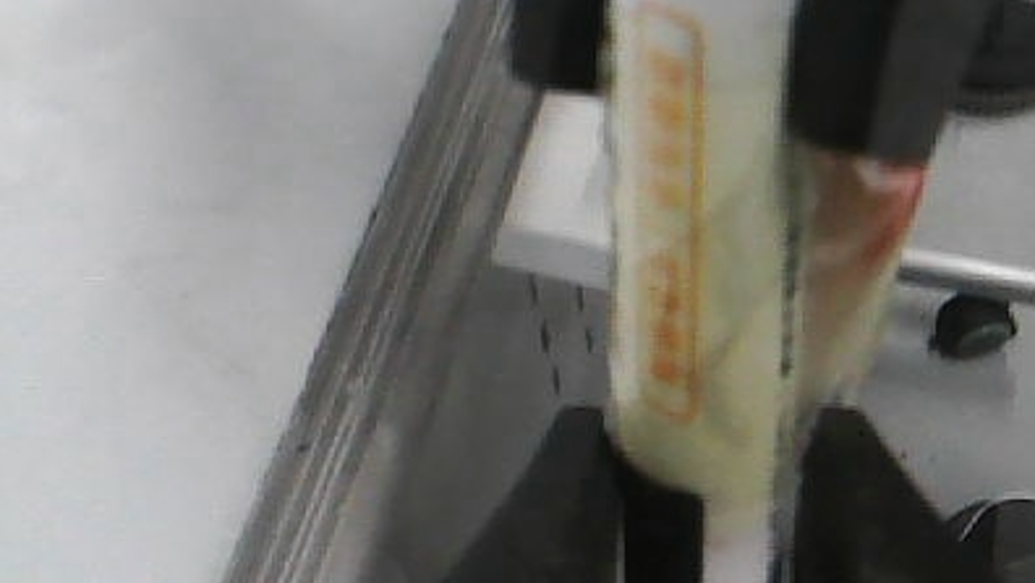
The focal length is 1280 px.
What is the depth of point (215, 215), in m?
0.187
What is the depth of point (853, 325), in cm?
11.1
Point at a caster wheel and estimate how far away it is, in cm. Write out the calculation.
Location: (973, 325)
Endpoints: (934, 328), (1015, 328)
Apparent size = 1015 - 934 = 81 px
Physical size ≈ 7.2 cm
Depth = focal length * physical size / apparent size = 1280 * 7.2 / 81 = 113.8 cm
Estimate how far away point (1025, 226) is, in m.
1.263
